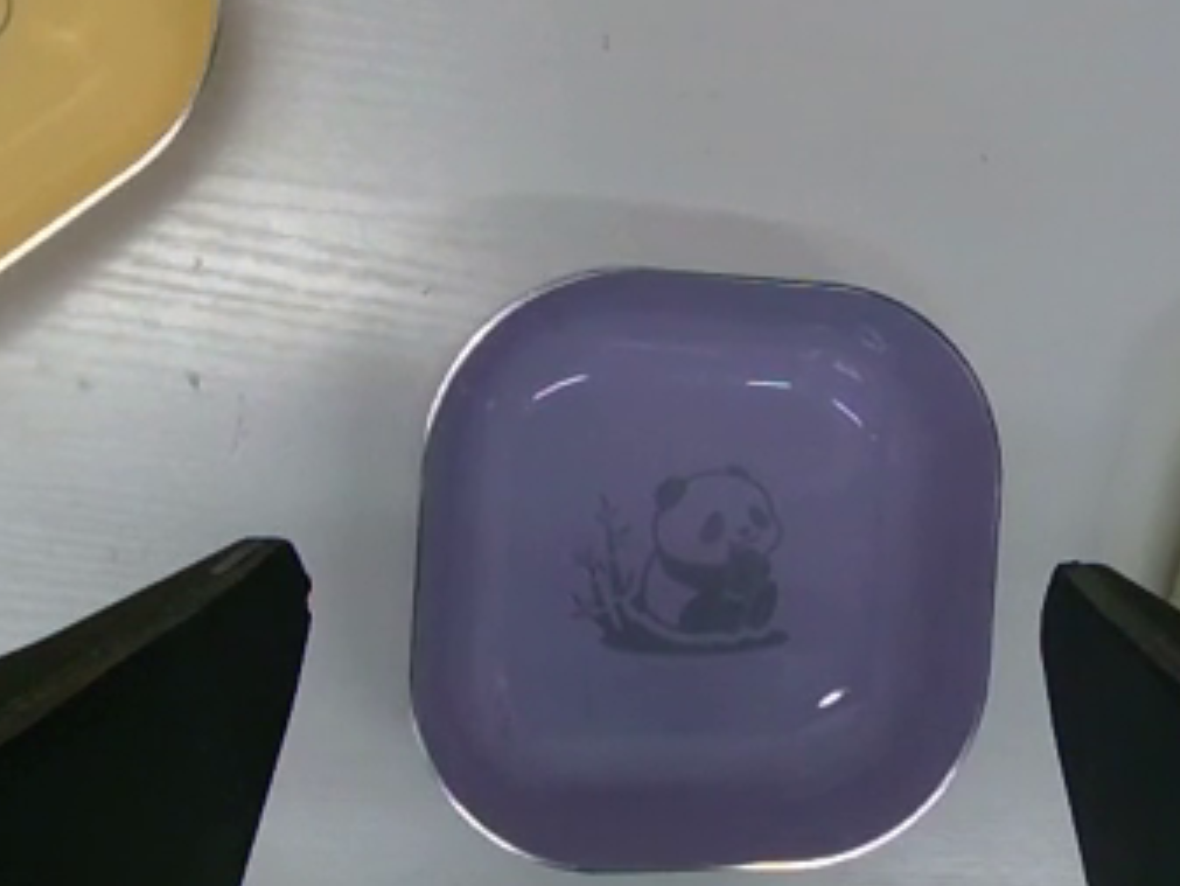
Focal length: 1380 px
[request] I need the width of the lavender plate at column 709, row 527. Answer in m.
[reply] 0.145 meters
[request] Give me the depth of the lavender plate at column 709, row 527. Answer in m.
[reply] 0.359 meters
